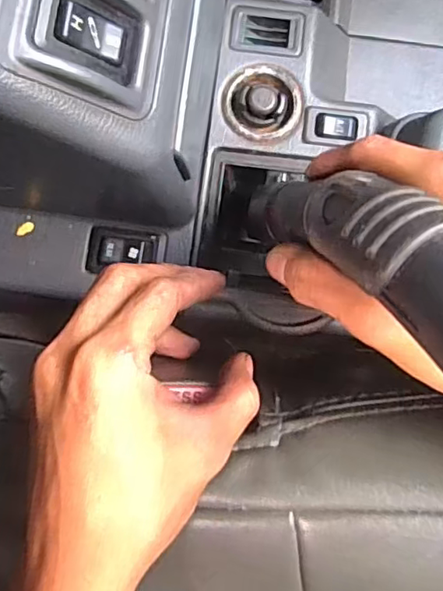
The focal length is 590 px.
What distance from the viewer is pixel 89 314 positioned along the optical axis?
0.769 feet

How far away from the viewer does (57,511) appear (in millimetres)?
214

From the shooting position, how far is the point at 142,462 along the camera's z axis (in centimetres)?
21.5

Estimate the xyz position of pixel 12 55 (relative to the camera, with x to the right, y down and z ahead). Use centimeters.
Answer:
(-7.4, -8.5, 19.7)

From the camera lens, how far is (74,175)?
0.35 metres

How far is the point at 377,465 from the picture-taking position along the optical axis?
0.24 metres

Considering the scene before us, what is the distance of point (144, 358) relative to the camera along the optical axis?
220mm

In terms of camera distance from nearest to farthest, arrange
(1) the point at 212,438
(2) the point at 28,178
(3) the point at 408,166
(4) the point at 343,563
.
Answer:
(3) the point at 408,166
(1) the point at 212,438
(4) the point at 343,563
(2) the point at 28,178

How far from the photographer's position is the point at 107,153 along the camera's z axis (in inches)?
9.35

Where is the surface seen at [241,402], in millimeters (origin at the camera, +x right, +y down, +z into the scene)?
(8, 41, 243)

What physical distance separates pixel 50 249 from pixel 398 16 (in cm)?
29.1

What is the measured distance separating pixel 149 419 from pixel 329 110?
22.5 centimetres

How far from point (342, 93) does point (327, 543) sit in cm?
27.7

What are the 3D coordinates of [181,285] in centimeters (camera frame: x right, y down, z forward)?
(-1.6, -0.5, 24.2)

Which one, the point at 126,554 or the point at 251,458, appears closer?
the point at 126,554

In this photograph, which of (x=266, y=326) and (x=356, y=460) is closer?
(x=356, y=460)

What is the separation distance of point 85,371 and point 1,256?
17.5 cm

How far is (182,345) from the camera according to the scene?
0.945ft

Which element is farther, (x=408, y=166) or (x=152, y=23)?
(x=152, y=23)

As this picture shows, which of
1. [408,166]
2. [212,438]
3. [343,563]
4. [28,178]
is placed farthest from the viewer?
[28,178]

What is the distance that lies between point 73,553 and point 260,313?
0.388ft

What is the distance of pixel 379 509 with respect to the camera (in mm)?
244

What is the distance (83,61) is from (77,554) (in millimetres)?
173
